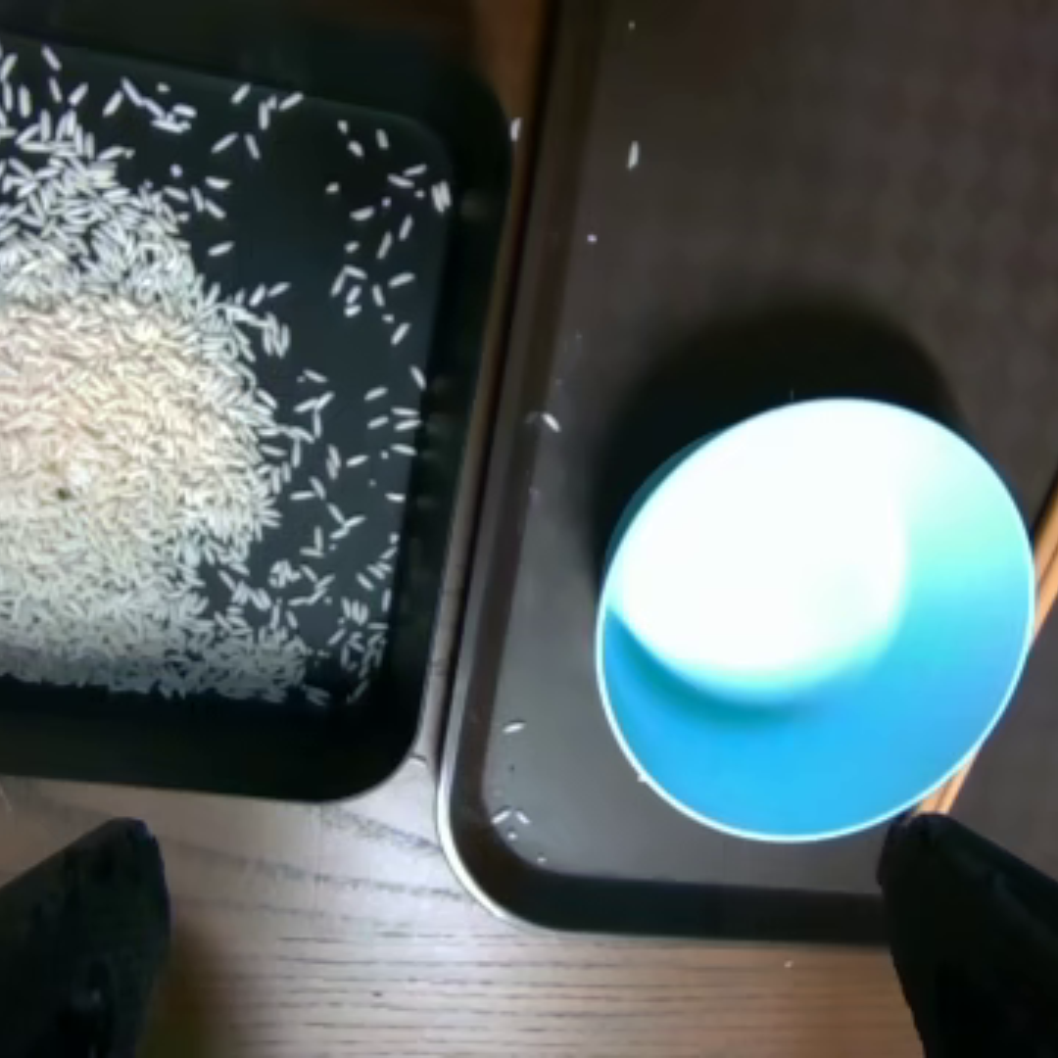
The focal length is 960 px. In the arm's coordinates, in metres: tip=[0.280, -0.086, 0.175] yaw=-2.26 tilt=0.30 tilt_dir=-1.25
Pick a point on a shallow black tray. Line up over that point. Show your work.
Shallow black tray: at (894, 204)
Going straight down, the gripper lands at: (410, 518)
Error right in the image ≈ 0.138 m
Error up in the image ≈ 0.090 m
Image right, in the arm's axes = (cos(yaw), sin(yaw)) = (cos(-2.26), sin(-2.26)) = (-0.636, -0.772)
Image up, in the arm's axes = (-sin(yaw), cos(yaw)) = (0.772, -0.636)
Move = error right × image right + error up × image up = 0.138 × (-0.636, -0.772) + 0.090 × (0.772, -0.636) = (-0.018, -0.164) m
Goal = tip + move = (0.280, -0.086) + (-0.018, -0.164) = (0.262, -0.250) m
Distance to move = √((-0.018)² + (-0.164)²) = 0.165 m
Already lined up (within 0.02 m)? 0.165 ≥ 0.02, so no
